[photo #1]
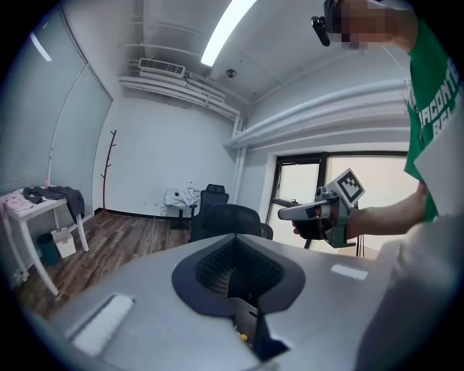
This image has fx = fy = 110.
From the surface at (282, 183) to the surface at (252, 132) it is 1.13 metres.
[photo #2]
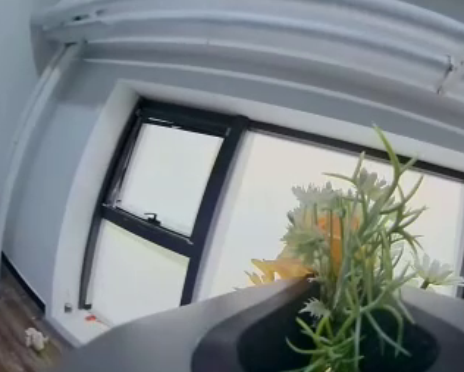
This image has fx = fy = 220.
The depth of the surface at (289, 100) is 1.12 metres.
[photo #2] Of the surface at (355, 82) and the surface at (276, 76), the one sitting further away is the surface at (276, 76).
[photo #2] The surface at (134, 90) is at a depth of 1.72 metres.
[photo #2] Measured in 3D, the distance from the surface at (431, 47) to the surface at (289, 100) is 0.74 metres.
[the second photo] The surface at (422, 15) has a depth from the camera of 0.45 metres.
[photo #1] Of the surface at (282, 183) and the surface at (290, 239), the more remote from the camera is the surface at (282, 183).
